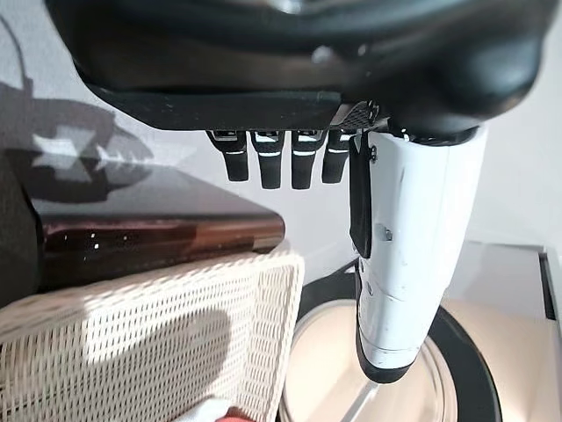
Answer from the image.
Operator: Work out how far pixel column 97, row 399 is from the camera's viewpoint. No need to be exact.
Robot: 27 centimetres
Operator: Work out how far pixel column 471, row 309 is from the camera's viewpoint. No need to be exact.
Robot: 87 centimetres
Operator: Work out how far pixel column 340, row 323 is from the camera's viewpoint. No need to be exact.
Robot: 58 centimetres
